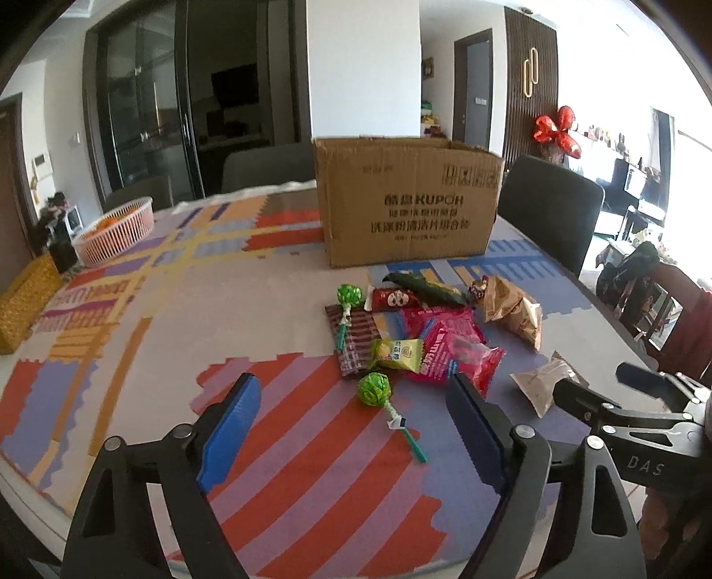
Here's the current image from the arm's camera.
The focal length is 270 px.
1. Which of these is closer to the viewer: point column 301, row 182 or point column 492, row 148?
It's point column 301, row 182.
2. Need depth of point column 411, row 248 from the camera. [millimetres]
It's roughly 343 mm from the lens.
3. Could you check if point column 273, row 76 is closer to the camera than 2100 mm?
Yep
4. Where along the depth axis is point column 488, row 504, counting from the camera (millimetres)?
Somewhere near 127 mm.
